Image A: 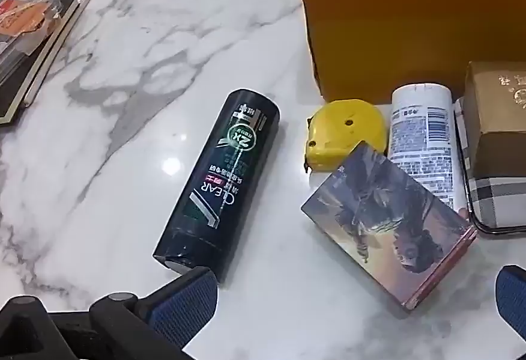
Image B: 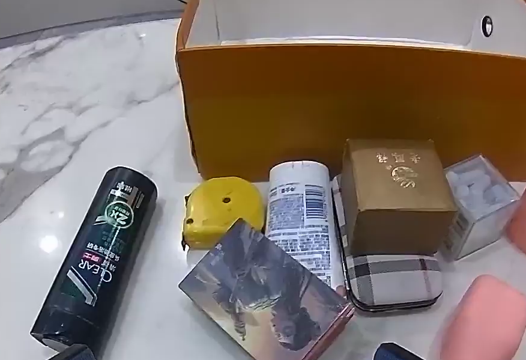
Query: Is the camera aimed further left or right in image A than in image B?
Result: Left.
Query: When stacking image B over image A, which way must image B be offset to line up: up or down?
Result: Up.
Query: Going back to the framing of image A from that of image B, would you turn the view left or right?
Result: Left.
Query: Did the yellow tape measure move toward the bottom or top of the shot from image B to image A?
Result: Top.
